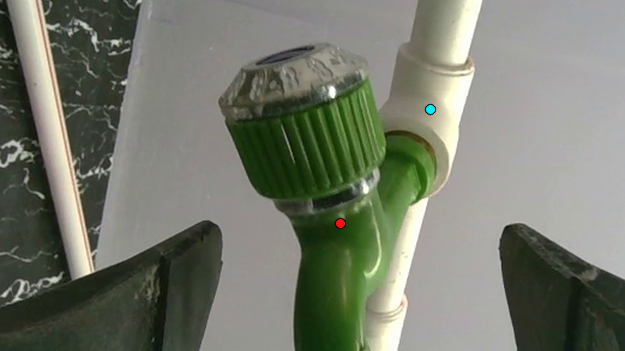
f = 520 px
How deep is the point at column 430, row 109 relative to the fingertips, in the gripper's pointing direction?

Estimated 6.8 centimetres.

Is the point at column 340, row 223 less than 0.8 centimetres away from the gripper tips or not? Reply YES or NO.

NO

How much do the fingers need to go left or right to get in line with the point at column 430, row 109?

Estimate: 2.6 centimetres right.

